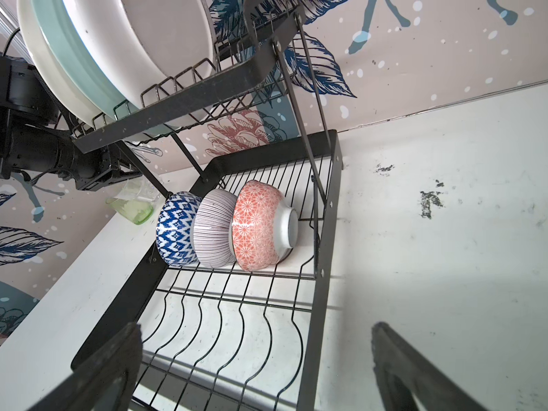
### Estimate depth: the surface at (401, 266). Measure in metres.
The surface at (401, 266) sits about 0.277 metres away.

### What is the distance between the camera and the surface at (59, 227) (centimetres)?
About 63.3 centimetres from the camera.

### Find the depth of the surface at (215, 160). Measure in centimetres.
It's 52.1 centimetres away.

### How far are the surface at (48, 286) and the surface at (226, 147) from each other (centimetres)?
It's about 62.1 centimetres.

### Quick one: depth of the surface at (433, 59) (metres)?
Depth: 0.434 metres.

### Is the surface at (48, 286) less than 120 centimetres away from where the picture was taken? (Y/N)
Y.

